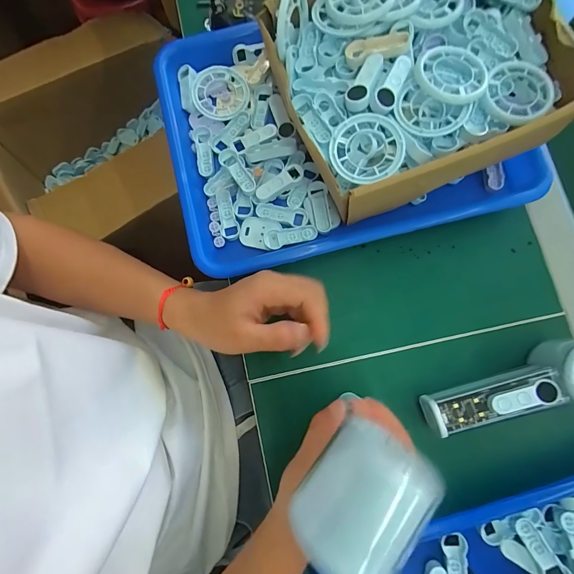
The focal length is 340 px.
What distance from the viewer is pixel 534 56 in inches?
10.63

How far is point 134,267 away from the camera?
0.987ft

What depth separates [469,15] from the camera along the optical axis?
0.902 ft

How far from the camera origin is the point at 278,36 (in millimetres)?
269

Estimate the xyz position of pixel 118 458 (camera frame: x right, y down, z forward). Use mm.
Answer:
(-126, 129, 251)

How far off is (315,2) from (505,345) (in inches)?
13.52

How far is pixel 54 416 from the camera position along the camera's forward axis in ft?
0.708

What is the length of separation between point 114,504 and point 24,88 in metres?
0.705

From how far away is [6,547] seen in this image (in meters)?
0.171

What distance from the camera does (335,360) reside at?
12.16 inches

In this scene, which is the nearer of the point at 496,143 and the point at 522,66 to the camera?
the point at 496,143

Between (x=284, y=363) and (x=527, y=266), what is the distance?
245mm

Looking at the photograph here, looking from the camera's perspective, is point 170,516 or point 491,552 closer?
point 491,552

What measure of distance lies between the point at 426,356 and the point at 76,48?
79.3 centimetres

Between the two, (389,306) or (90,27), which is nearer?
(389,306)

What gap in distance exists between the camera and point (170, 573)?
1.029 ft

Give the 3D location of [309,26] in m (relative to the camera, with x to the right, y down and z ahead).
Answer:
(0.019, -0.227, 0.293)

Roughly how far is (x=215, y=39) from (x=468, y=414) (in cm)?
42.0

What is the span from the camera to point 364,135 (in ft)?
0.887

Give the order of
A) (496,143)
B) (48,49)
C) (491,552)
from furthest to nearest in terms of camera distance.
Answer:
(48,49), (491,552), (496,143)

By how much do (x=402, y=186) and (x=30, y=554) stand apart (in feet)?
1.073

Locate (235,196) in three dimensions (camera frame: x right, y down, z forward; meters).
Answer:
(-0.050, -0.088, 0.326)

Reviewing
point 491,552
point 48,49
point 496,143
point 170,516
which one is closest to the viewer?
point 496,143
